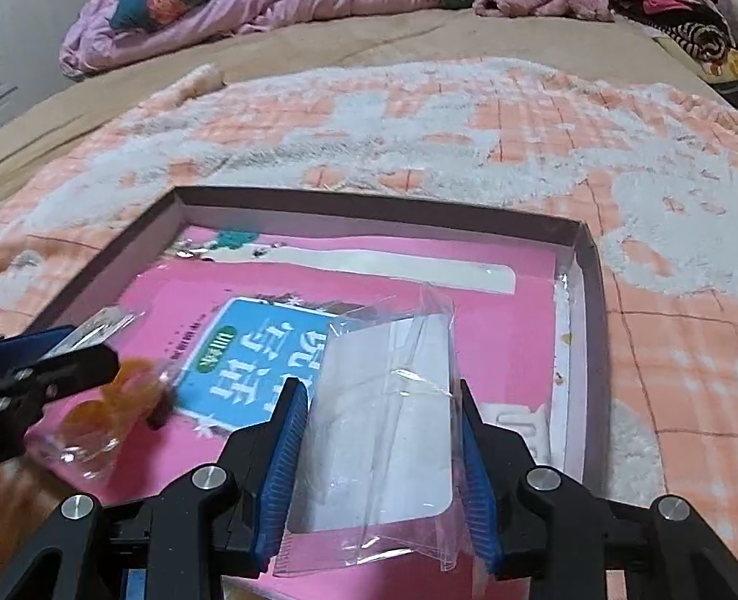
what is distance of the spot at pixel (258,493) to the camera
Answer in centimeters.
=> Around 7.5 cm.
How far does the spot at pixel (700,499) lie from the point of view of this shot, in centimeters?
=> 14.2 cm from the camera.
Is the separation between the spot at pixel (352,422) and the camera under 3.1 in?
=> no
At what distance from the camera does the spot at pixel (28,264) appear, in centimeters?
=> Roughly 33.4 cm from the viewpoint.
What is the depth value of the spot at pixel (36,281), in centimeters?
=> 31.6 cm from the camera.
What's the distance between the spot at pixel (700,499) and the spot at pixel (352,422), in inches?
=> Best guess: 6.4 in.
